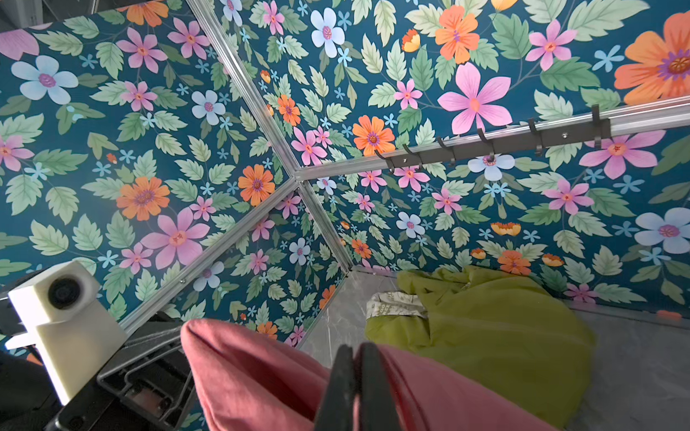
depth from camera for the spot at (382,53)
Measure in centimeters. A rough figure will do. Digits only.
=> 54
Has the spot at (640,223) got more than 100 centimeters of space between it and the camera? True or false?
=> False
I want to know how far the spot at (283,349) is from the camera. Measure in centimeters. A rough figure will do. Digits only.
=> 20
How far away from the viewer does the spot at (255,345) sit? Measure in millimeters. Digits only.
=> 195
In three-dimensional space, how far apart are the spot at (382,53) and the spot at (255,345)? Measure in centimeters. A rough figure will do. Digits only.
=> 53
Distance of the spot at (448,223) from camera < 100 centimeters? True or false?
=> True
